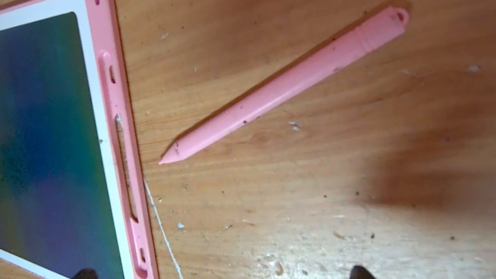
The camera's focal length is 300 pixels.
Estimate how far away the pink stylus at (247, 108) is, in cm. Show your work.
Real size ≈ 12.3 cm
Edge pixels: (159, 163), (407, 12)
Size in pixels = √((407 - 159)² + (163 - 12)²) = 290 px
Distance from the camera = focal length · real size / size in pixels = 300 · 12.3 / 290 = 12.7 cm
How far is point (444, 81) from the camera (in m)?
0.09
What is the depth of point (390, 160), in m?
0.11
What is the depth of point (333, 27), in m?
0.11
